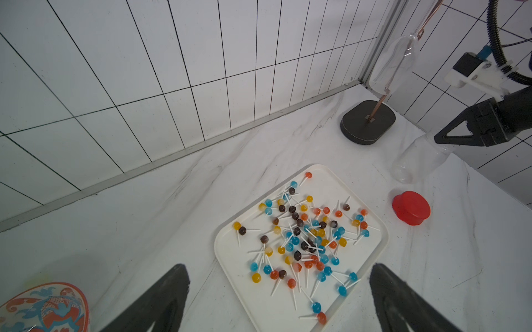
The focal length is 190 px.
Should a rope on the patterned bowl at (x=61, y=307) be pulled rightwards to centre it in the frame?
yes
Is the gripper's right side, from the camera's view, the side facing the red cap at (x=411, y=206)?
yes
